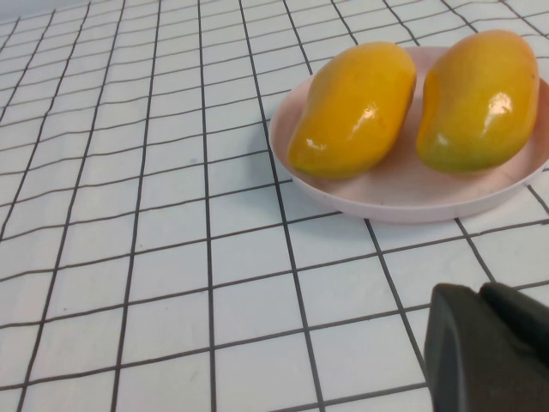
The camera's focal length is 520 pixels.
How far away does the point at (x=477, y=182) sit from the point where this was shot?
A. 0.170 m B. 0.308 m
B. 0.308 m
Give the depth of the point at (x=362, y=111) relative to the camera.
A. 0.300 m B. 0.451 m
A. 0.300 m
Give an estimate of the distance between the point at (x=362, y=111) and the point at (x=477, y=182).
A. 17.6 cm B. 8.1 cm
B. 8.1 cm
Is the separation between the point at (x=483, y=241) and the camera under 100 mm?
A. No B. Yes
A. No
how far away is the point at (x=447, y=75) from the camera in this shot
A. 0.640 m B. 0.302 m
B. 0.302 m
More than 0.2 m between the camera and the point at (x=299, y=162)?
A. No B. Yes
B. Yes
